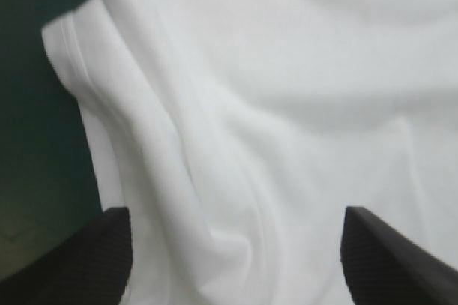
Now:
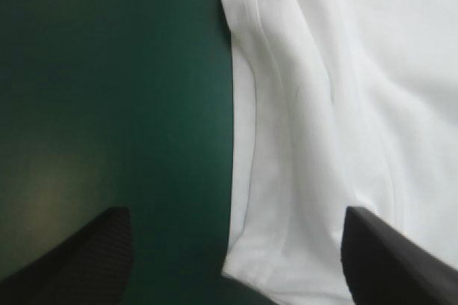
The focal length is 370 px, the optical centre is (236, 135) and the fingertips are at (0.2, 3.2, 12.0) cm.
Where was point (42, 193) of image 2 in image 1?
out of view
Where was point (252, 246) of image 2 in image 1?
out of view
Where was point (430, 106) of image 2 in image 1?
[291, 122]
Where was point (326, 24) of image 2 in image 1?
[158, 67]
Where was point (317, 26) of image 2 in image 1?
[151, 69]
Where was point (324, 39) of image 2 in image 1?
[160, 82]
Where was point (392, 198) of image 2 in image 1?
[261, 228]
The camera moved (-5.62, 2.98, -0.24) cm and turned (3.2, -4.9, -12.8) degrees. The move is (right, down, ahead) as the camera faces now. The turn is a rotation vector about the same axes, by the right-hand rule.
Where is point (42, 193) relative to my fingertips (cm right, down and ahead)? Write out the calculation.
Match in image 1: out of view, so can't triangulate
Depth ≈ 19.8 cm
Right of the camera ≈ -10.2 cm
Down from the camera ≈ 3.1 cm
Offset = (right, down, depth) - fingertips = (-10.2, 3.1, 19.8) - (0.2, 3.2, 12.0) = (-10.4, -0.1, 7.8) cm
Would closing now pinch that exact spot? no
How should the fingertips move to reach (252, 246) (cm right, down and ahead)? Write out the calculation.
Match in image 1: out of view, so can't triangulate
Depth ≈ 19.9 cm
Right of the camera = (x - centre x) × depth / focal length = (252 - 236) × 19.9 / 370 = 0.9 cm
Down from the camera = (y - centre y) × depth / focal length = (246 - 135) × 19.9 / 370 = 6.0 cm
Offset = (right, down, depth) - fingertips = (0.9, 6.0, 19.9) - (0.2, 3.2, 12.0) = (0.7, 2.8, 7.9) cm
Would closing now pinch that exact spot? no
